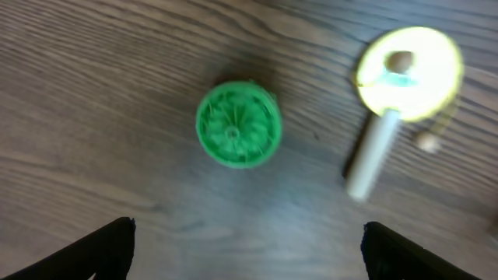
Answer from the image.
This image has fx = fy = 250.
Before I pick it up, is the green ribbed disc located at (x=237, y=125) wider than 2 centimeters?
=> yes
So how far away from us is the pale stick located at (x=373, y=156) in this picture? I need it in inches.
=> about 5.9 inches
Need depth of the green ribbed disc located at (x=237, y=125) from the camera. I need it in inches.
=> about 5.7 inches
